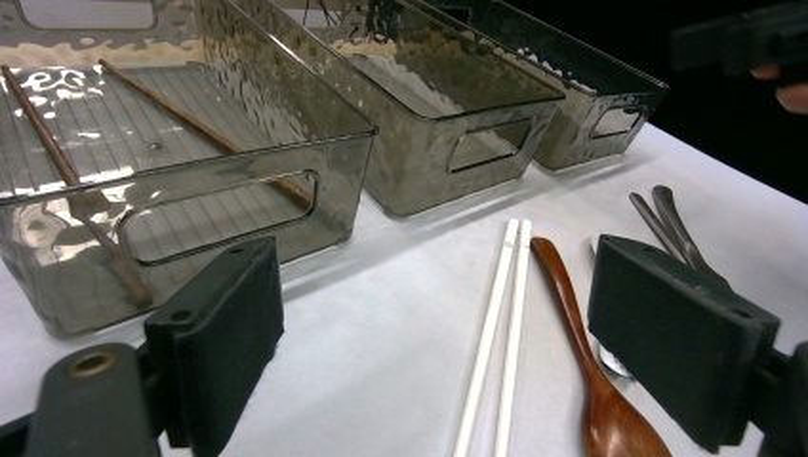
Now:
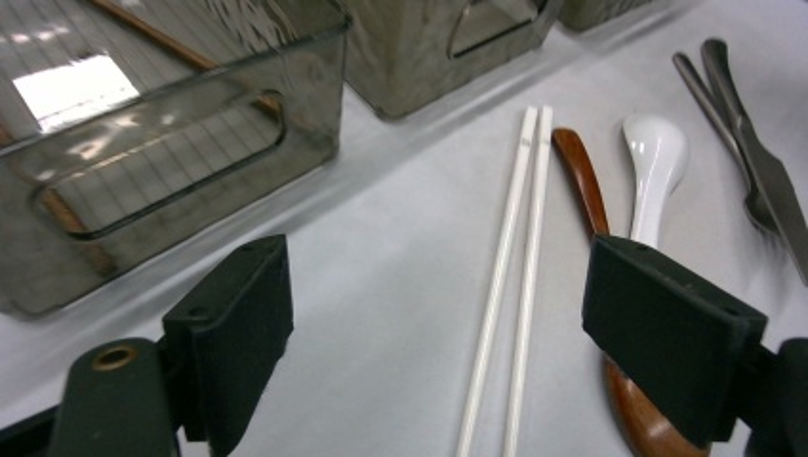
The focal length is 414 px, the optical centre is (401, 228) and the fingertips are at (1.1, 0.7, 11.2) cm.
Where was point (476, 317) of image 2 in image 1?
[463, 383]
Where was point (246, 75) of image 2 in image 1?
[292, 155]
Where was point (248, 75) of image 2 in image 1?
[294, 155]
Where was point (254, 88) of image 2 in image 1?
[297, 167]
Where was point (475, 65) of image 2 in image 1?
[468, 183]
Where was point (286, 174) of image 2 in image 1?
[305, 247]
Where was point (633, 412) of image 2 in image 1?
out of view
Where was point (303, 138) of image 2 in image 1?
[324, 219]
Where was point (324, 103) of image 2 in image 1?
[347, 191]
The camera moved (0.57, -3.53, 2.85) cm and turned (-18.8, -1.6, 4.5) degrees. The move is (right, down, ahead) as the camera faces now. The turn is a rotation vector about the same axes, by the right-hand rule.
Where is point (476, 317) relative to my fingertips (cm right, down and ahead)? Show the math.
Match in image 1: (463, 383)
Lens distortion: small
With the camera's turn undone = (463, 383) rotated by (18.8, 1.6, -4.5) degrees = (477, 236)
Disparity in y = 236 - 317 = -81 px
Pixels from centre = 236 - 228 = 8 px
Depth = (focal length * move down - pixels from centre * move ahead) / disparity = (414 * (-3.53) - 8 * 2.85) / (-81) = (-1461.42 - 22.8) / (-81) = -1484.22 / (-81) = 18.3 cm
Right of the camera = (x - centre x) * depth / focal length = (476 - 401) * 18.3 / 414 = 3.3 cm
Down from the camera = (y - centre y) * depth / focal length = (317 - 228) * 18.3 / 414 = 3.9 cm
From the fingertips = (right, down, depth) - fingertips = (3.3, 3.9, 18.3) - (1.1, 0.7, 11.2) = (2.2, 3.2, 7.1) cm
Is that point where the fingertips would close? no
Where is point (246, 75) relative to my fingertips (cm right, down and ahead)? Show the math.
Match in image 1: (292, 155)
Lens distortion: small
With the camera's turn undone = (292, 155) rotated by (18.8, 1.6, -4.5) degrees = (280, 12)
Disparity in y = 12 - 75 = -63 px
Pixels from centre = 12 - 228 = -216 px
Depth = (focal length * move down - pixels from centre * move ahead) / disparity = (414 * (-3.53) - (-216) * 2.85) / (-63) = (-1461.42 - (-615.6)) / (-63) = -845.82 / (-63) = 13.4 cm
Right of the camera = (x - centre x) * depth / focal length = (246 - 401) * 13.4 / 414 = -5.0 cm
Down from the camera = (y - centre y) * depth / focal length = (75 - 228) * 13.4 / 414 = -5.0 cm
From the fingertips = (right, down, depth) - fingertips = (-5.0, -5.0, 13.4) - (1.1, 0.7, 11.2) = (-6.1, -5.7, 2.2) cm
Is that point where the fingertips would close? no
